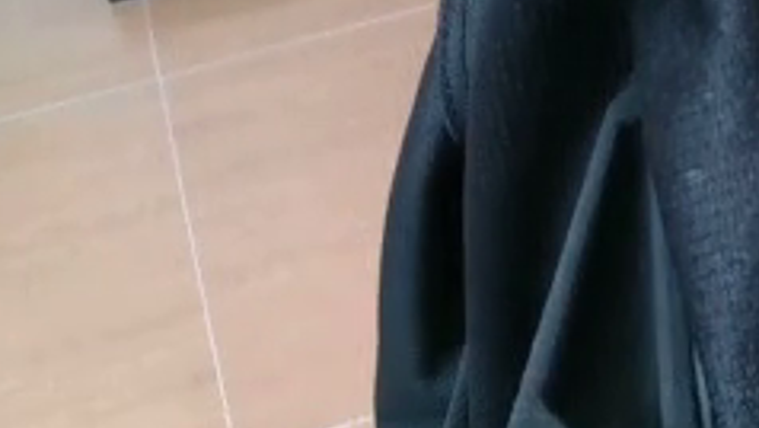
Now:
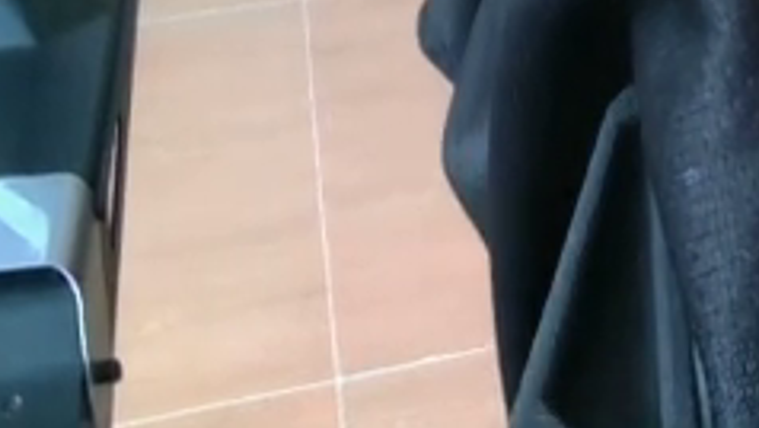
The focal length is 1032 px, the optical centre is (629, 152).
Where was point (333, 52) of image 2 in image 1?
[196, 129]
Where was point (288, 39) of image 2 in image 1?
[147, 122]
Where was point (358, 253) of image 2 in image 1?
[245, 332]
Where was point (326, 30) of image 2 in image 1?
[186, 107]
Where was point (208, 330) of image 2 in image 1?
out of view
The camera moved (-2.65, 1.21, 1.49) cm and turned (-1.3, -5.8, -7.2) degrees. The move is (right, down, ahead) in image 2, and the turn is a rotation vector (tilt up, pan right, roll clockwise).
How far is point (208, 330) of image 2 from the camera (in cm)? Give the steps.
Same point in image 1: out of view, so can't triangulate
Estimated depth ≈ 136.3 cm
